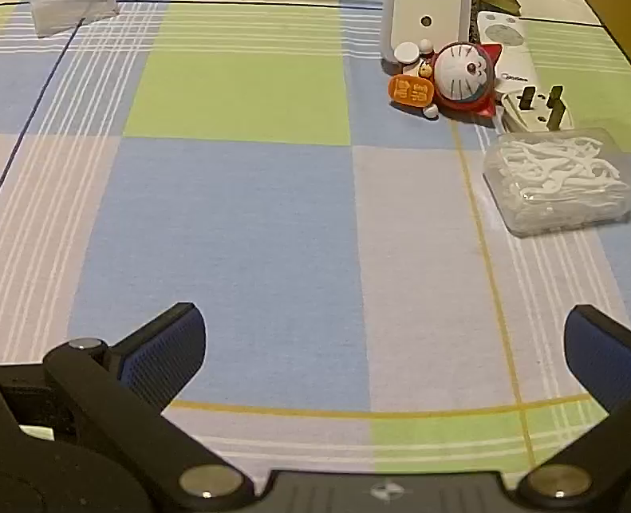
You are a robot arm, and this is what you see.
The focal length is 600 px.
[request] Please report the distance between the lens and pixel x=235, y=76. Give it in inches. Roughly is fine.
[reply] Approximately 16 in.
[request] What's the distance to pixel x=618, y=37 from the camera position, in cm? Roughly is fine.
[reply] Approximately 46 cm.
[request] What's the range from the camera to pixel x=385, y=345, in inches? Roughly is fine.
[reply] Approximately 11 in.
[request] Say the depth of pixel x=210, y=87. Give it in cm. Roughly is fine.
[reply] Approximately 40 cm.
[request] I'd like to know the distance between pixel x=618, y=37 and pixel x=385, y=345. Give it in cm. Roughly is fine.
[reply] Approximately 38 cm.
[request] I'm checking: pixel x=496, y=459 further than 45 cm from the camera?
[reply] No.
